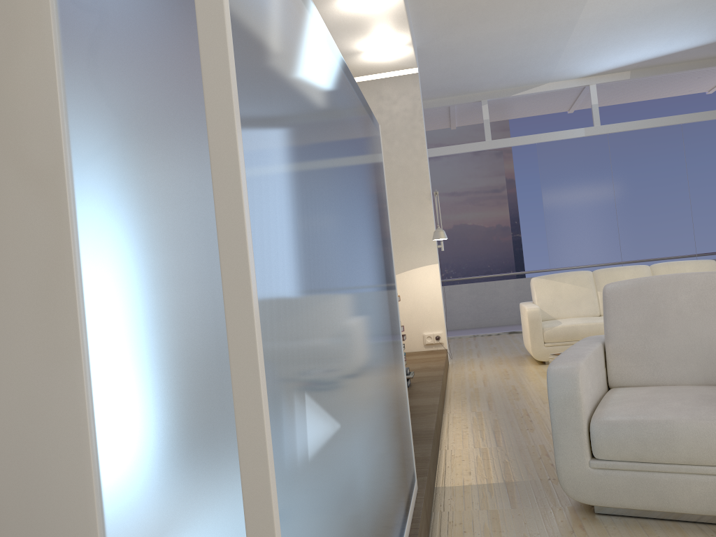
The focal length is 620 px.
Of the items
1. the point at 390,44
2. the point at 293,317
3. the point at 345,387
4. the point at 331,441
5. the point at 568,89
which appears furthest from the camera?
the point at 568,89

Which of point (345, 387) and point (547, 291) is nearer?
point (345, 387)

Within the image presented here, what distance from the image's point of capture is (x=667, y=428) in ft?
7.20

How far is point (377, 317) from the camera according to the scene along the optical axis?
1770 millimetres

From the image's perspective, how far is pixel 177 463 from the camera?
745 millimetres

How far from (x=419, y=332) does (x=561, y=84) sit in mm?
4650

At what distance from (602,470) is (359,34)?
4.55 metres

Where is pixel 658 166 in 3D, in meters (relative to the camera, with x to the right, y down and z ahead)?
(4.26, -1.45, 8.80)

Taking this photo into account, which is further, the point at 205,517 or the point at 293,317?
the point at 293,317

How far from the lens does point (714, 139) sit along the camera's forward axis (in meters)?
8.68

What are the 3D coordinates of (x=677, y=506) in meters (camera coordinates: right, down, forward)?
(1.13, 0.84, 2.19)

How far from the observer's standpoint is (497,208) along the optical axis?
15.8m

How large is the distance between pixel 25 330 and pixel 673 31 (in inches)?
331

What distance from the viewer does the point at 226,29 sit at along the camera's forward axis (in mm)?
732

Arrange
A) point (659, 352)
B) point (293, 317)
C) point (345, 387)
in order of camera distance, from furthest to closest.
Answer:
point (659, 352)
point (345, 387)
point (293, 317)

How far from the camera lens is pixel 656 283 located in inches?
111

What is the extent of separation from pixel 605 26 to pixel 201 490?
25.0ft

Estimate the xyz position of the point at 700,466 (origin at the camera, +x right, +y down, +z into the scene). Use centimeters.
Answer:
(119, 69, 215)

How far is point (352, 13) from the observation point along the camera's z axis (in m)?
5.24

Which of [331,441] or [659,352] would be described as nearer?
[331,441]

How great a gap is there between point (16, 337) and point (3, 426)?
11 cm

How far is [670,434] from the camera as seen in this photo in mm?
2186

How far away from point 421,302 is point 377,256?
4.87 m
